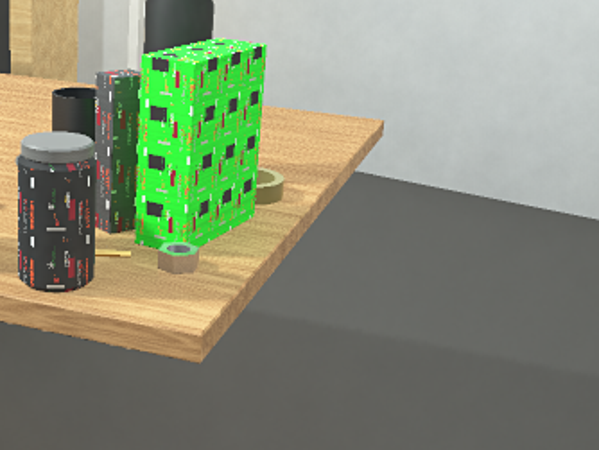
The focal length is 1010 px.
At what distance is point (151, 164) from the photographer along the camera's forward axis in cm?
106.0

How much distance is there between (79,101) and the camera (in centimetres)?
131.9

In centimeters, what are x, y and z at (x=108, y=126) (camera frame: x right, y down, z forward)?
(-20.8, -10.8, 108.2)

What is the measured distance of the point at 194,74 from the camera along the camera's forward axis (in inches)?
39.86

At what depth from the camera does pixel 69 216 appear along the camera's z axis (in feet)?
3.029

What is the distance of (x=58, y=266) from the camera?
36.82 inches

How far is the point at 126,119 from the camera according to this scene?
1086mm

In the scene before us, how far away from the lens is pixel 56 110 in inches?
52.50

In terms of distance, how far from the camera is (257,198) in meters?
1.261

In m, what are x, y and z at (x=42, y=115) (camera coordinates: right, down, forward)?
(-0.425, -0.181, 1.630)

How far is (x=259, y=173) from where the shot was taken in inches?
52.50

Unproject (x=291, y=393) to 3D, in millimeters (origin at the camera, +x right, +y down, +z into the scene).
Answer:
(-22, 401, 2423)
